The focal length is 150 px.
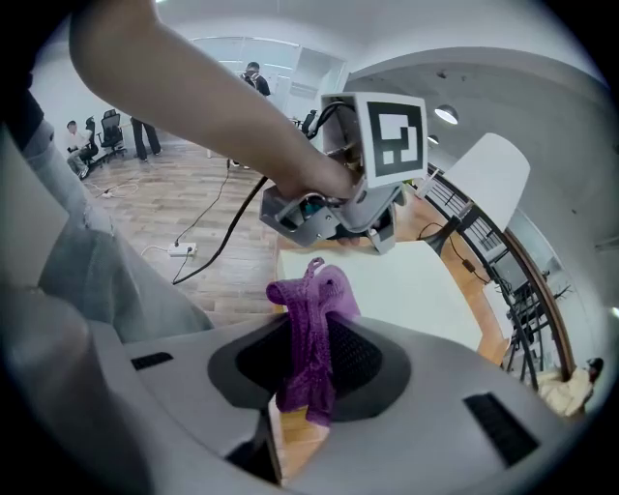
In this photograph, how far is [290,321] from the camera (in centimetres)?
9.6

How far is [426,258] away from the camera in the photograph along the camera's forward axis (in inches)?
9.56

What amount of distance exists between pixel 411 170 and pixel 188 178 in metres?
2.408

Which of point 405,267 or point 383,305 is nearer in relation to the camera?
point 383,305

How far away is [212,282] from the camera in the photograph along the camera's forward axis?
83.7cm

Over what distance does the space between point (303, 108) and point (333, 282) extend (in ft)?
16.944

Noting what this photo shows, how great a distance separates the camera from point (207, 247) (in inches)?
39.21

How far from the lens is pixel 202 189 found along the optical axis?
1.453 m

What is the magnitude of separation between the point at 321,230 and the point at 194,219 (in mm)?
1493

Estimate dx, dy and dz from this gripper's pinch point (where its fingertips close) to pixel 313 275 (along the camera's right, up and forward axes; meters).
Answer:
(0.008, 0.028, 0.006)

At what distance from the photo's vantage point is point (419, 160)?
0.295 feet

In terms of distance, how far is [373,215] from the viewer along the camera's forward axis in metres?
0.124

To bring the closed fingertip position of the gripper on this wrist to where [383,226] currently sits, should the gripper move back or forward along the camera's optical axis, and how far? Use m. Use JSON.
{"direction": "forward", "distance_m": 0.045}

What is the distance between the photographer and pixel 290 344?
8.9 centimetres

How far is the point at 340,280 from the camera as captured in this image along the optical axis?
10.9 cm

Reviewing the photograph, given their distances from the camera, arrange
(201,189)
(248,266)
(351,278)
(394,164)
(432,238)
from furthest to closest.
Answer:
(201,189)
(248,266)
(432,238)
(351,278)
(394,164)

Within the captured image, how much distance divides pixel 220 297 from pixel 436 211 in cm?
149.1

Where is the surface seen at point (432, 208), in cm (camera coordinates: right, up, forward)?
(77.9, 22.5, 77.1)

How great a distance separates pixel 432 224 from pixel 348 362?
0.751 meters

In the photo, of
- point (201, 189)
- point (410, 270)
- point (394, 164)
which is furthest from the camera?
point (201, 189)

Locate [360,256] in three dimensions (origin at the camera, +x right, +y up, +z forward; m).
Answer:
(0.067, -0.019, 0.197)

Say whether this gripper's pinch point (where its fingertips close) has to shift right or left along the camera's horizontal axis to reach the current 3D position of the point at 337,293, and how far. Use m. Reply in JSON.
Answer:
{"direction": "right", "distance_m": 0.026}

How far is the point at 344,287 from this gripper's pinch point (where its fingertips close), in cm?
3.7

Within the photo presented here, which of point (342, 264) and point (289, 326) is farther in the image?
point (342, 264)

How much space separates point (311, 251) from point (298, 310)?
0.285 feet

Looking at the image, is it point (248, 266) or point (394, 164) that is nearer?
point (394, 164)

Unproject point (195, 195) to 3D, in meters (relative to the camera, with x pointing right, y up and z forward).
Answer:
(-1.313, 0.536, 1.346)
